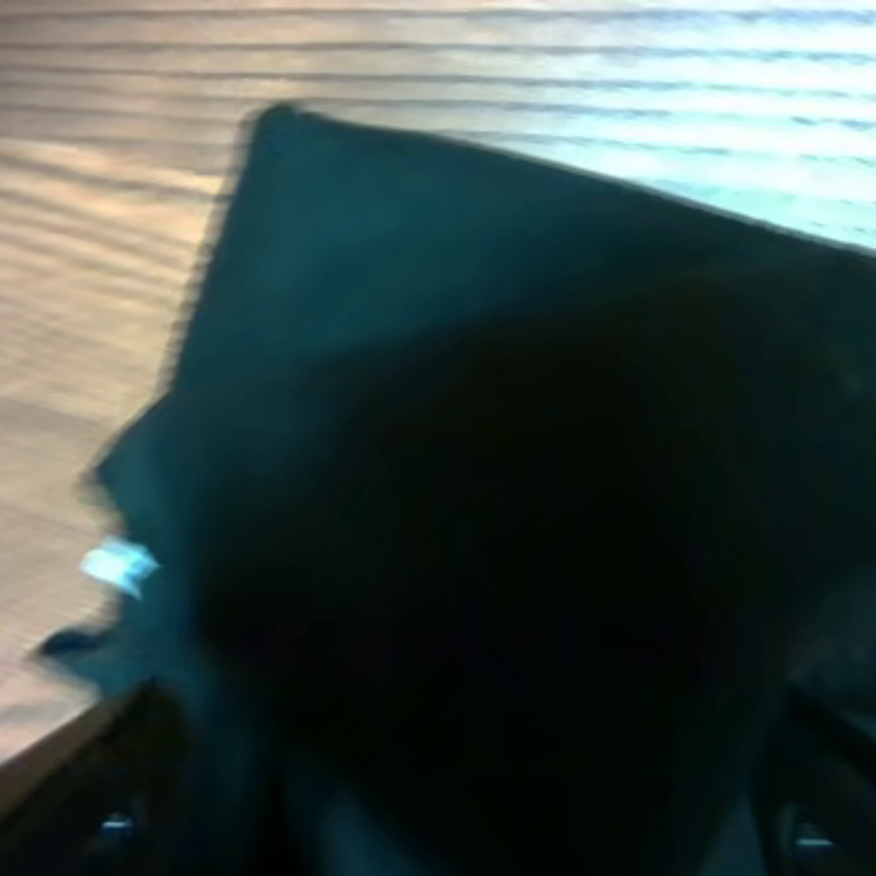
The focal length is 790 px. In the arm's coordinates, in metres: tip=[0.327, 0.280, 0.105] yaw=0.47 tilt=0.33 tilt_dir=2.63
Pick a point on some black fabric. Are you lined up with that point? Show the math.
Black fabric: pixel (594, 458)
Spot straight below the gripper: (540, 520)
Gap right in the picture ≈ 0.012 m
Gap up in the picture ≈ 0.015 m
Picture right, in the arm's axes = (cos(yaw), sin(yaw)) = (cos(0.47), sin(0.47)) = (0.892, 0.453)
Picture up, in the arm's axes = (-sin(yaw), cos(yaw)) = (-0.453, 0.892)
Move = gap right × picture right + gap up × picture up = 0.012 × (0.892, 0.453) + 0.015 × (-0.453, 0.892) = (0.004, 0.019) m
Goal = tip + move = (0.327, 0.280) + (0.004, 0.019) = (0.331, 0.299) m
Distance to move = √(0.004² + 0.019²) = 0.019 m
Lined up (within 0.02 m)? 0.019 < 0.02, so yes
